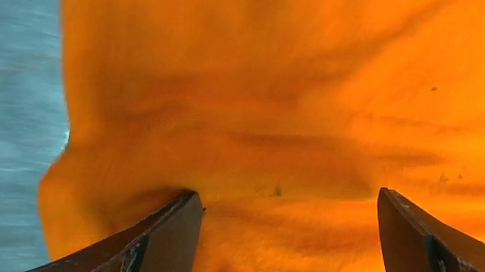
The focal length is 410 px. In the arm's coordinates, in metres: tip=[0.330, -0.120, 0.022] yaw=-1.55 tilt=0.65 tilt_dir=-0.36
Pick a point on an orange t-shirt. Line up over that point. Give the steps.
Orange t-shirt: pixel (280, 57)
Where the gripper would land: (283, 197)
Error right in the picture ~ 0.000 m
Error up in the picture ~ 0.051 m
Picture right, in the arm's axes = (cos(yaw), sin(yaw)) = (cos(-1.55), sin(-1.55)) = (0.021, -1.000)
Picture up, in the arm's axes = (-sin(yaw), cos(yaw)) = (1.000, 0.021)
Move = error right * picture right + error up * picture up = 0.000 * (0.021, -1.000) + 0.051 * (1.000, 0.021) = (0.051, 0.001) m
Target = tip + move = (0.330, -0.120) + (0.051, 0.001) = (0.381, -0.119) m
Distance to move = sqrt(0.051**2 + 0.001**2) = 0.051 m
Lined up to begin with (within 0.02 m)? 0.051 >= 0.02, so no
